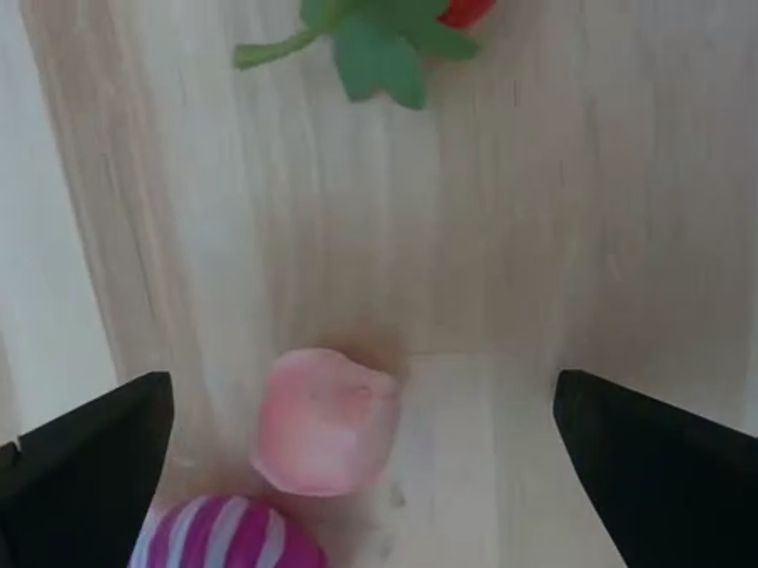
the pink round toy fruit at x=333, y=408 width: 27 millimeters
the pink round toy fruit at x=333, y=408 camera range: 106 millimeters
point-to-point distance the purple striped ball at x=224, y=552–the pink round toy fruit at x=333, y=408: 39 millimeters
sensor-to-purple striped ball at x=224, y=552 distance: 113 millimeters
